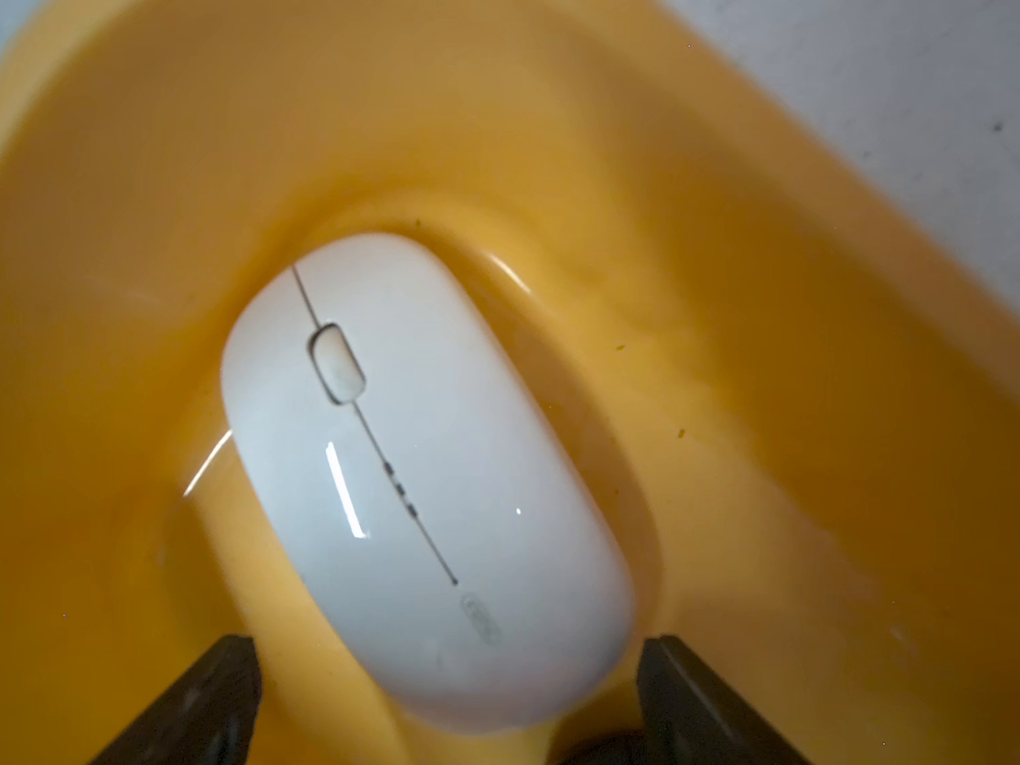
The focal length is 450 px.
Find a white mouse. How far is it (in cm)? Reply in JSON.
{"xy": [436, 519], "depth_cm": 8.5}
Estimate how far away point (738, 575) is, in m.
0.116
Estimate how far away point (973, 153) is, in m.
0.101
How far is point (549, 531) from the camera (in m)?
0.085
